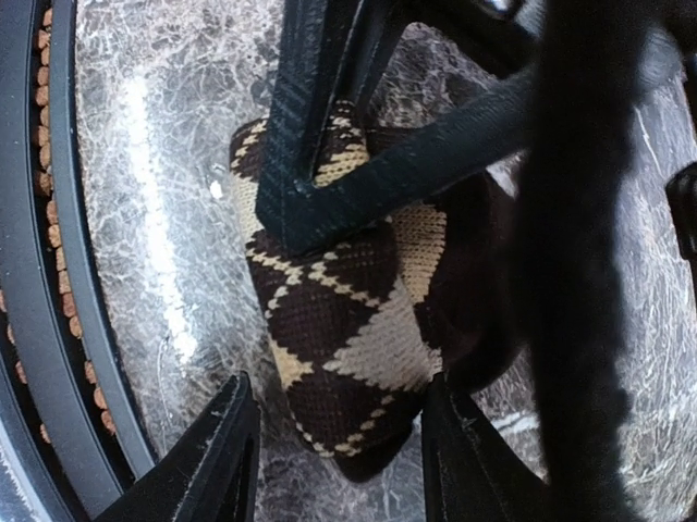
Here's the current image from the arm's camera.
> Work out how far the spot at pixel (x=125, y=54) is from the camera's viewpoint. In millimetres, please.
95 mm, roughly.
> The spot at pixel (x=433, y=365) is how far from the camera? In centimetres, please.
Depth: 9 cm.
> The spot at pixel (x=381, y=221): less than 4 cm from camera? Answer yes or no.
no
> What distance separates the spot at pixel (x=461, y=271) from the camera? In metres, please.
0.10 m or so.
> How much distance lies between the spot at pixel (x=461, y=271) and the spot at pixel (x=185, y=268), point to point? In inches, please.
approx 3 in
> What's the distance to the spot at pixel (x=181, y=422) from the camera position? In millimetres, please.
Roughly 101 mm.
